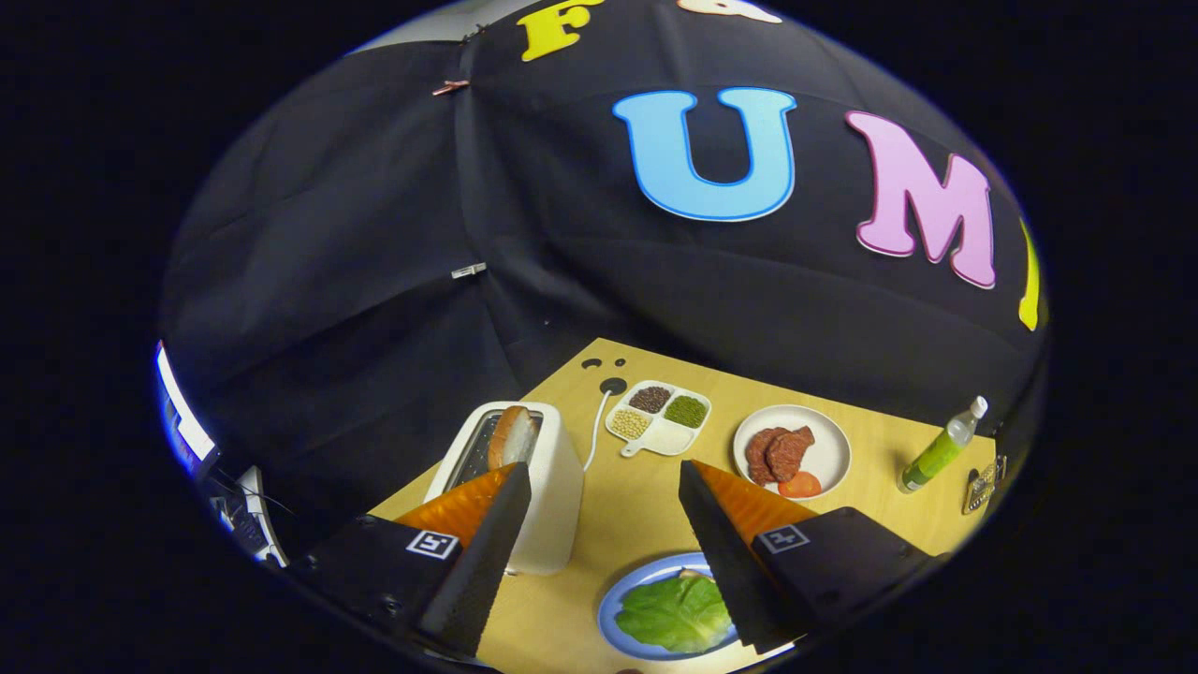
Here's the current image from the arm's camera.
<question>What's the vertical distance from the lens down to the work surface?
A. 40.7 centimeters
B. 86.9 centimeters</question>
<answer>A</answer>
